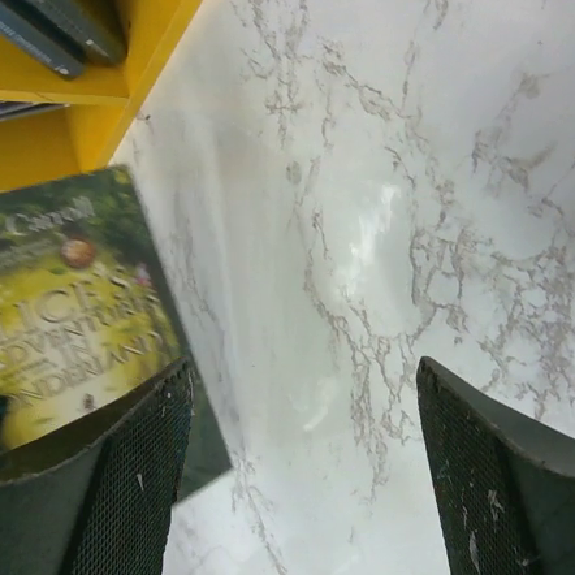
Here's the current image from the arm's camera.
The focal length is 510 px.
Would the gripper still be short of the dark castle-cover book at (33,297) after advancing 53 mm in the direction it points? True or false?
True.

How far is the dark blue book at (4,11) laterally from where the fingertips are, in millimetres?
176 left

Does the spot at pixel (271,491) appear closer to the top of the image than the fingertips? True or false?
False.

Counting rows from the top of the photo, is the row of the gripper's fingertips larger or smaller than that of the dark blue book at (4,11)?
Larger.

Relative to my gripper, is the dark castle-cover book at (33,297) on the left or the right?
left

